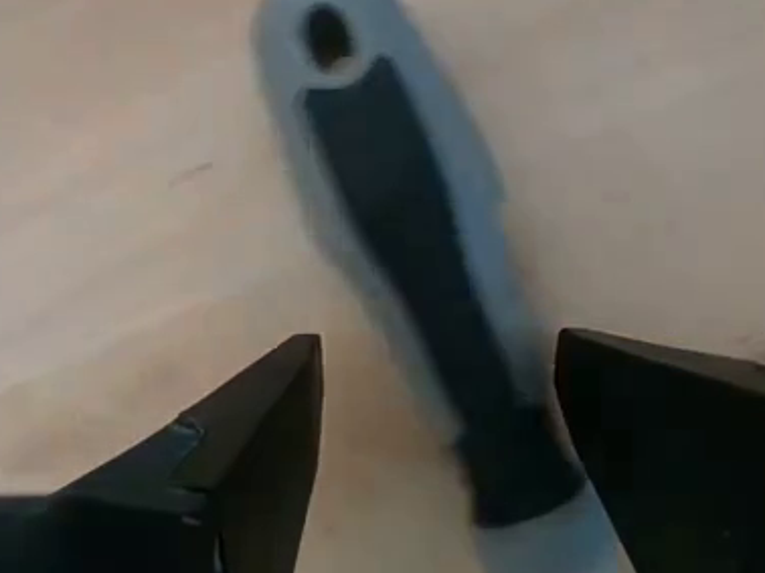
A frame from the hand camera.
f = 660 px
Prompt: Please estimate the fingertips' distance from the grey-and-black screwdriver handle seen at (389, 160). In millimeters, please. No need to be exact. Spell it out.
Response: Thirty-seven millimetres

